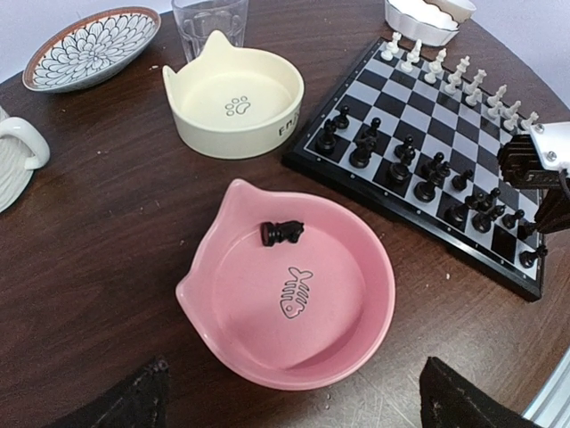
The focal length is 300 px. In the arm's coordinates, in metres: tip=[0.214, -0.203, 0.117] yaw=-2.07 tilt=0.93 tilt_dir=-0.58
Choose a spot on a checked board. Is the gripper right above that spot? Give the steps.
Checked board: at (414, 107)
Where the gripper would land: (282, 375)
Gap right in the image ≈ 0.140 m
Gap up in the image ≈ 0.259 m
Image right, in the arm's axes = (cos(yaw), sin(yaw)) = (cos(-2.07), sin(-2.07)) = (-0.479, -0.878)
Image up, in the arm's axes = (-sin(yaw), cos(yaw)) = (0.878, -0.479)
Move = gap right × image right + gap up × image up = 0.140 × (-0.479, -0.878) + 0.259 × (0.878, -0.479) = (0.160, -0.247) m
Target = tip + move = (0.214, -0.203) + (0.160, -0.247) = (0.374, -0.450) m
Distance to move = √(0.160² + (-0.247)²) = 0.294 m
Lined up (within 0.02 m)? 0.294 ≥ 0.02, so no
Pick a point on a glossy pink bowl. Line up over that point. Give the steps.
Glossy pink bowl: at (294, 316)
Where the gripper would land: (282, 375)
Gap right in the image ≈ 0.009 m
Gap up in the image ≈ 0.040 m
Image right, in the arm's axes = (cos(yaw), sin(yaw)) = (cos(-2.07), sin(-2.07)) = (-0.479, -0.878)
Image up, in the arm's axes = (-sin(yaw), cos(yaw)) = (0.878, -0.479)
Move = gap right × image right + gap up × image up = 0.009 × (-0.479, -0.878) + 0.040 × (0.878, -0.479) = (0.031, -0.027) m
Target = tip + move = (0.214, -0.203) + (0.031, -0.027) = (0.245, -0.230) m
Distance to move = √(0.031² + (-0.027)²) = 0.041 m
Lined up to begin with (within 0.02 m)? 0.041 ≥ 0.02, so no
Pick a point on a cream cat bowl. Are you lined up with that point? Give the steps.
Cream cat bowl: at (234, 98)
Where the gripper would land: (282, 375)
Gap right in the image ≈ -0.054 m
Gap up in the image ≈ 0.246 m
Image right, in the arm's axes = (cos(yaw), sin(yaw)) = (cos(-2.07), sin(-2.07)) = (-0.479, -0.878)
Image up, in the arm's axes = (-sin(yaw), cos(yaw)) = (0.878, -0.479)
Move = gap right × image right + gap up × image up = -0.054 × (-0.479, -0.878) + 0.246 × (0.878, -0.479) = (0.242, -0.070) m
Target = tip + move = (0.214, -0.203) + (0.242, -0.070) = (0.456, -0.273) m
Distance to move = √(0.242² + (-0.070)²) = 0.252 m
Lined up (within 0.02 m)? 0.252 ≥ 0.02, so no
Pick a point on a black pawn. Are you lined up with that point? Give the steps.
Black pawn: at (509, 220)
Where the gripper would land: (282, 375)
Gap right in the image ≈ 0.216 m
Gap up in the image ≈ 0.119 m
Image right, in the arm's axes = (cos(yaw), sin(yaw)) = (cos(-2.07), sin(-2.07)) = (-0.479, -0.878)
Image up, in the arm's axes = (-sin(yaw), cos(yaw)) = (0.878, -0.479)
Move = gap right × image right + gap up × image up = 0.216 × (-0.479, -0.878) + 0.119 × (0.878, -0.479) = (0.001, -0.247) m
Target = tip + move = (0.214, -0.203) + (0.001, -0.247) = (0.215, -0.450) m
Distance to move = √(0.001² + (-0.247)²) = 0.247 m
Lined up (within 0.02 m)? 0.247 ≥ 0.02, so no
